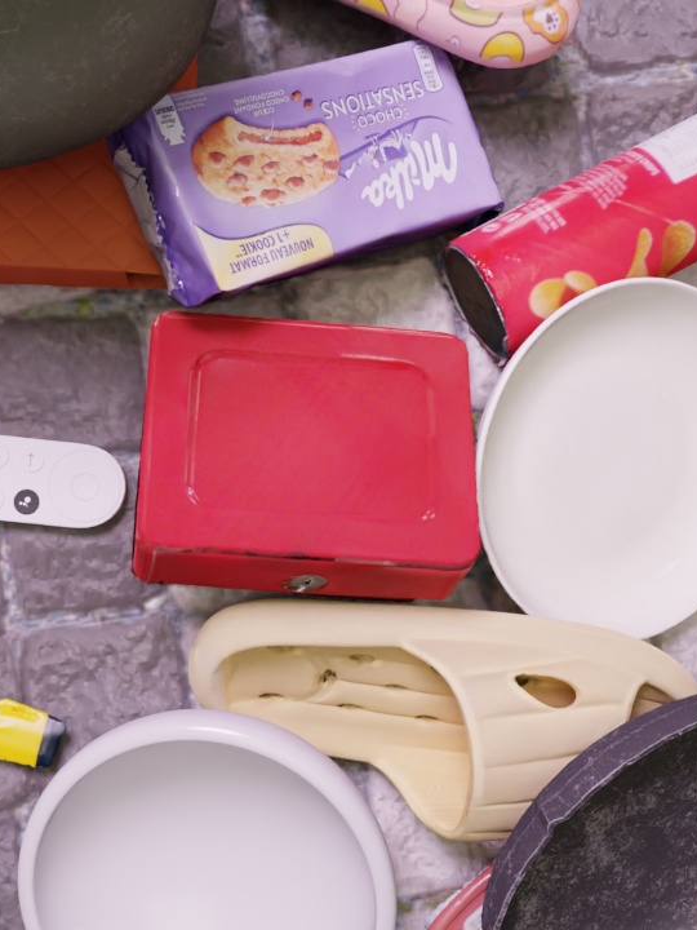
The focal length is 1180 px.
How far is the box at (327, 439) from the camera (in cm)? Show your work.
Edges: (140, 455), (475, 455)
True span: about 16.0 cm
Span in the image = 475 - 140 = 335 px
Distance from the camera = focal length * true span / span in the image = 1180 * 16.0 / 335 = 56.4 cm
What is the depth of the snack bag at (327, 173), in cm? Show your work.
Edges: (136, 214), (471, 113)
True span: about 17.0 cm
Span in the image = sqrt((471 - 136)^2 + (214 - 113)^2) = 350 px
Distance from the camera = focal length * true span / span in the image = 1180 * 17.0 / 350 = 57.3 cm
